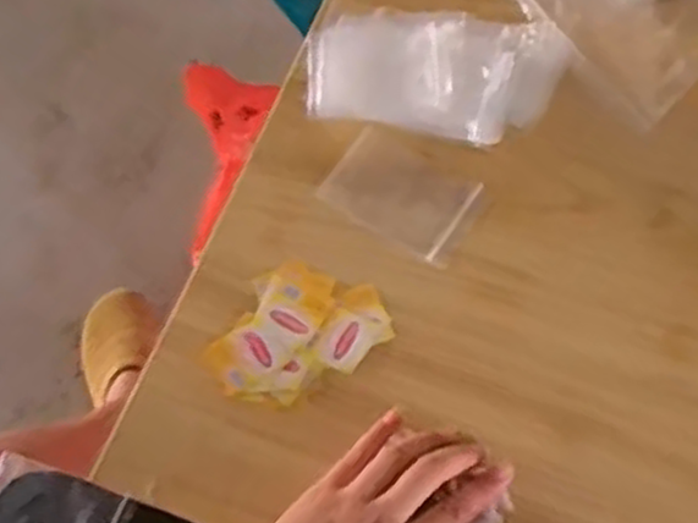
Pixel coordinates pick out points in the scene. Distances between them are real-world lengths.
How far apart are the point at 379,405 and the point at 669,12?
354 mm

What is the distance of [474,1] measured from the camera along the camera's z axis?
72.0 centimetres

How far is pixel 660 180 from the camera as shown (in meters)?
0.620

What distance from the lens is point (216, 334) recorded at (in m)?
0.608

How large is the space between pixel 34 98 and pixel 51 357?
0.376 meters

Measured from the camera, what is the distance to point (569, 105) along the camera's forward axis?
63.9 centimetres

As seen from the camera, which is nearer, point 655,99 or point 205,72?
point 655,99

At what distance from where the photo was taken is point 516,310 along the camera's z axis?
0.601 metres

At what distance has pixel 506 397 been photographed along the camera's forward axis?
0.580 meters

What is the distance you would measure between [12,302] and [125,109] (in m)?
0.319

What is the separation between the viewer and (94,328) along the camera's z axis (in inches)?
45.24

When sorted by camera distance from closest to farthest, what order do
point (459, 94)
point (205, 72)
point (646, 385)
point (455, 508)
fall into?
point (455, 508) → point (646, 385) → point (459, 94) → point (205, 72)

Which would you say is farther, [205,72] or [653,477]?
[205,72]

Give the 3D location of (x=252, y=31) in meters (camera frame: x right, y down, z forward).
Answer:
(-0.144, -0.345, 1.383)

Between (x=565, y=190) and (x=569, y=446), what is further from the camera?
(x=565, y=190)

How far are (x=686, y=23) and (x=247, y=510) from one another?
456 mm

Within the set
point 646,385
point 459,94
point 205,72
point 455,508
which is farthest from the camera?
point 205,72

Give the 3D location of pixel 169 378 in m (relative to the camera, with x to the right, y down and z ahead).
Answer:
(-0.116, 0.075, 0.594)

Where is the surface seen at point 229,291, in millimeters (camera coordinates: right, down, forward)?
(-80, 20, 618)

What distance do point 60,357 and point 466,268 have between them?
0.711 meters

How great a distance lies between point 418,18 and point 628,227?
8.65 inches

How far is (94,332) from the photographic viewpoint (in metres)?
1.147

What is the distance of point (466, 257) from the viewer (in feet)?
2.014
